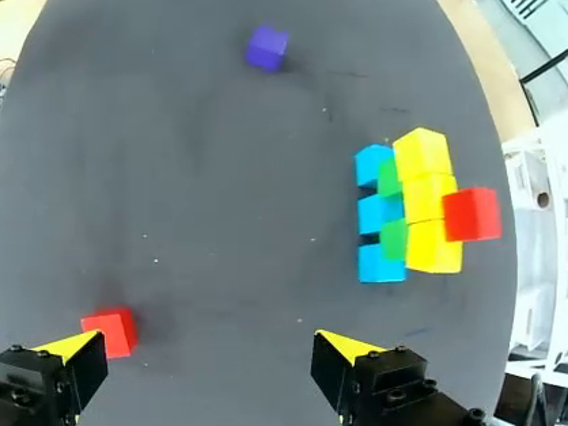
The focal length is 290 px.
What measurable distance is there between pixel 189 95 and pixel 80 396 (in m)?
0.231

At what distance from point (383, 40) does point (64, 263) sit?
0.433 meters

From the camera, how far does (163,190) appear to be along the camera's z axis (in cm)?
20.4

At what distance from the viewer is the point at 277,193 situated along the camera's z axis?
0.230m

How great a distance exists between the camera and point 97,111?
0.198 meters

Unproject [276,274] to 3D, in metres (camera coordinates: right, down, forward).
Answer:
(-0.005, 0.047, 0.218)

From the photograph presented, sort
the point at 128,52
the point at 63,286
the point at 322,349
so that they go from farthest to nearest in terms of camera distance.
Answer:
the point at 128,52, the point at 63,286, the point at 322,349

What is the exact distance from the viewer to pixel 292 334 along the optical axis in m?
0.214

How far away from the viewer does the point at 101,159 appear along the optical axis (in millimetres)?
193

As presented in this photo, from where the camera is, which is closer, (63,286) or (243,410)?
(63,286)

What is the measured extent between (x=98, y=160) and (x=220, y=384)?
0.673 ft

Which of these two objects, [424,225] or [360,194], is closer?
[424,225]

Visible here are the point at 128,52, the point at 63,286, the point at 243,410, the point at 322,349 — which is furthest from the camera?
the point at 128,52

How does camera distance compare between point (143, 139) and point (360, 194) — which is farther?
point (360, 194)

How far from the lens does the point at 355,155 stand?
260 millimetres

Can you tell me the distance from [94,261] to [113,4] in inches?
11.36

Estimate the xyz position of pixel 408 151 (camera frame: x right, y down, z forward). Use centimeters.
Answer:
(8.9, -4.4, 18.7)

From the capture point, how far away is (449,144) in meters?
0.310

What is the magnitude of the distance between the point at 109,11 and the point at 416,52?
0.394 meters

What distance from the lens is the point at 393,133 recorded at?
281mm

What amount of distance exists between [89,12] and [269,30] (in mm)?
210

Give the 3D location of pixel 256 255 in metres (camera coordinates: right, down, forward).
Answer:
(-0.021, 0.032, 0.216)

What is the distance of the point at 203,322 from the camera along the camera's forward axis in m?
0.195
